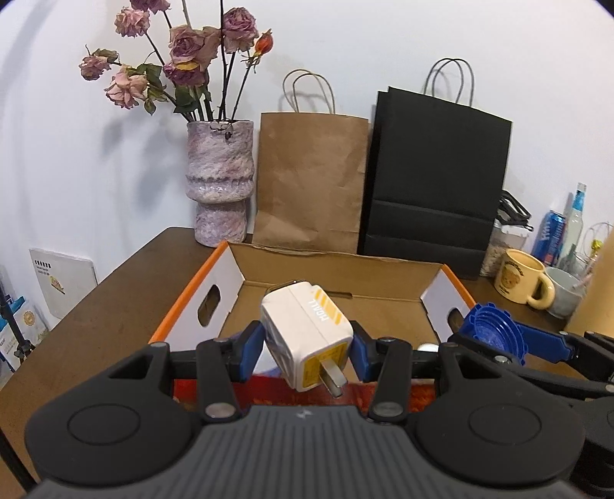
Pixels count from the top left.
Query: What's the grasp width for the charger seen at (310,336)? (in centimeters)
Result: 4.1 cm
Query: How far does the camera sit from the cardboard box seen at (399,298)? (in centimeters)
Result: 42.3 cm
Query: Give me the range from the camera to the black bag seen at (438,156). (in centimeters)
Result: 43.3 cm
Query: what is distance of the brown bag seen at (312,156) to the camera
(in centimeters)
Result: 50.0 cm
